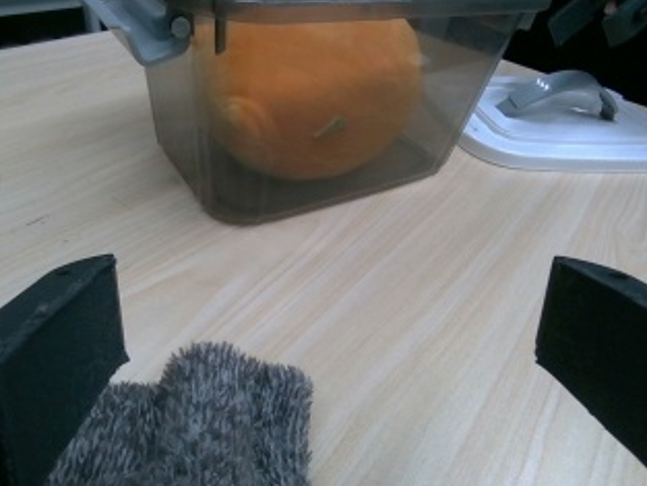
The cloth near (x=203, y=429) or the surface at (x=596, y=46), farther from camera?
The surface at (x=596, y=46).
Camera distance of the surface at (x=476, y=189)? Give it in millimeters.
340 mm.
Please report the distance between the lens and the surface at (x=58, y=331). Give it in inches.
2.6 in.
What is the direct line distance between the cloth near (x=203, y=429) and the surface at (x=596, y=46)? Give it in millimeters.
661 mm.
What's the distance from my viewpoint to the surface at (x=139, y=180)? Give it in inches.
11.1 in.
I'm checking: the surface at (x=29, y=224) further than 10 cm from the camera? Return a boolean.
True
